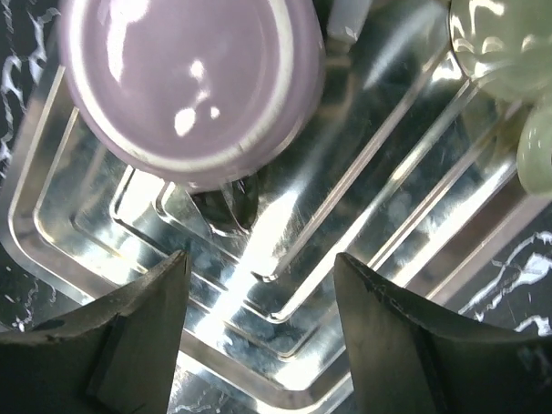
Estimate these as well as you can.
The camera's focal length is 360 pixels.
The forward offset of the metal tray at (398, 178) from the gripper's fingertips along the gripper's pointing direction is 0.057 m.
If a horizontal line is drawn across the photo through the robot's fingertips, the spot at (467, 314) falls below it.
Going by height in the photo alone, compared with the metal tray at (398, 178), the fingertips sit lower.
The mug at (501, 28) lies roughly 0.152 m from the fingertips.
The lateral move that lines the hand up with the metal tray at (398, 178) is 0.074 m right.
